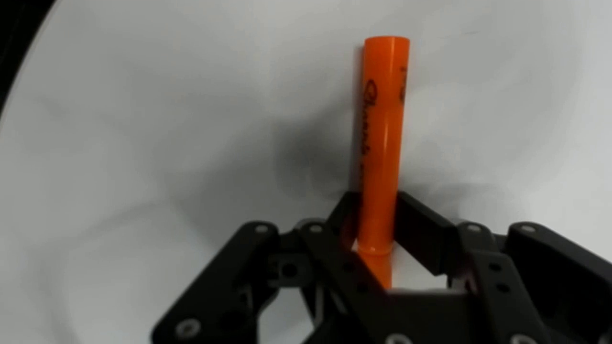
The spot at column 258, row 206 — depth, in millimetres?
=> 165 millimetres
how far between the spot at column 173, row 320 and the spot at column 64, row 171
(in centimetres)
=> 11.1 centimetres
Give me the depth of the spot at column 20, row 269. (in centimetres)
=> 16.2 centimetres
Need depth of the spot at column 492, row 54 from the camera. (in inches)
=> 6.1 inches
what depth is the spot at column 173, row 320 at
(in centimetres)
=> 8.3 centimetres
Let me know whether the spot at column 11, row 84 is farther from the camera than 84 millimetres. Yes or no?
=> yes
